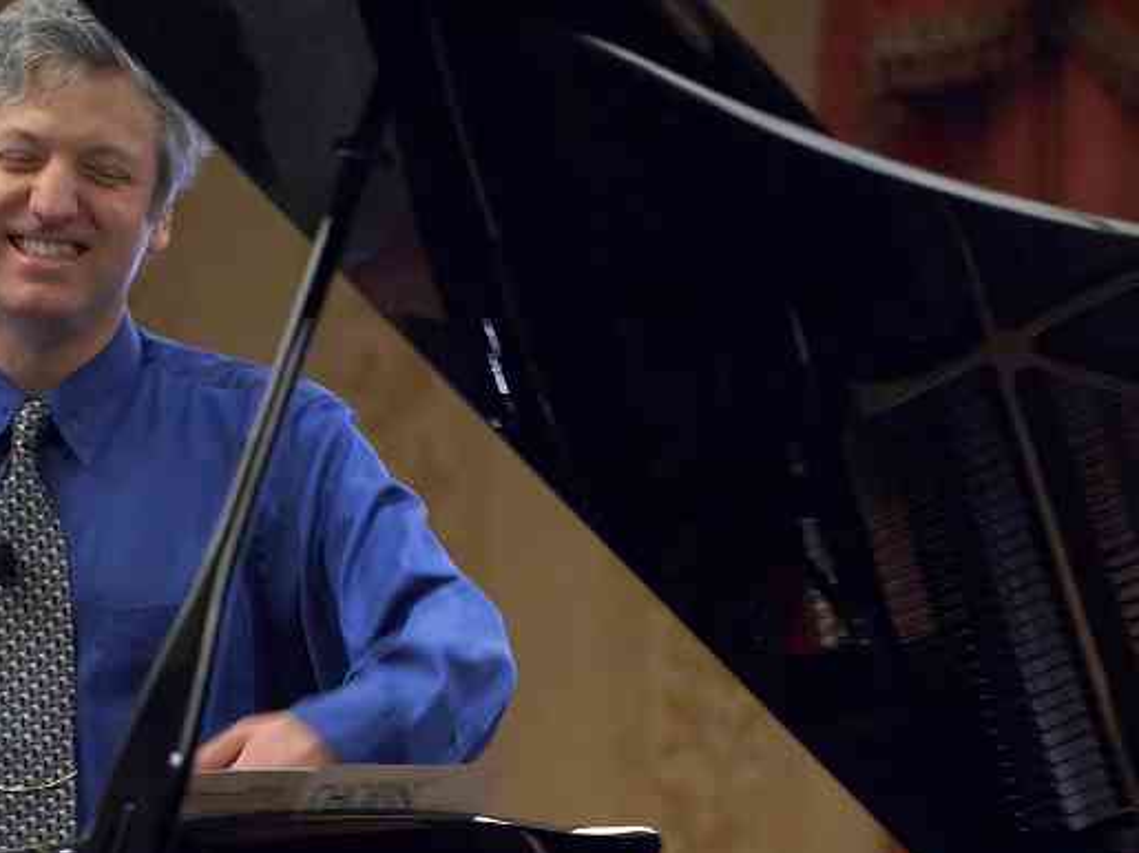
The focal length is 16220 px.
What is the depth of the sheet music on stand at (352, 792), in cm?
1142.2
